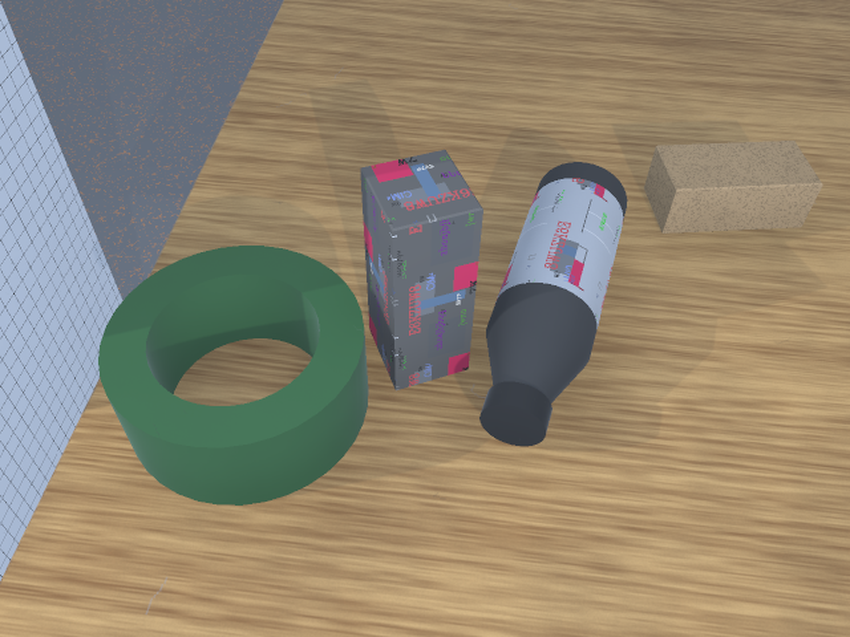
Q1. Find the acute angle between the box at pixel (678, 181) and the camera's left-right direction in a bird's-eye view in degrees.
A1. 5

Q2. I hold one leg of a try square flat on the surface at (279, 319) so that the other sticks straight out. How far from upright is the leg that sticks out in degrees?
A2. 90

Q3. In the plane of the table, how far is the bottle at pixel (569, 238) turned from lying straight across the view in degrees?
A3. 72

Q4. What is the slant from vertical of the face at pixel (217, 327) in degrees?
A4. 0

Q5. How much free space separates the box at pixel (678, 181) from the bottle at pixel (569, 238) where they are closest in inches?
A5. 1

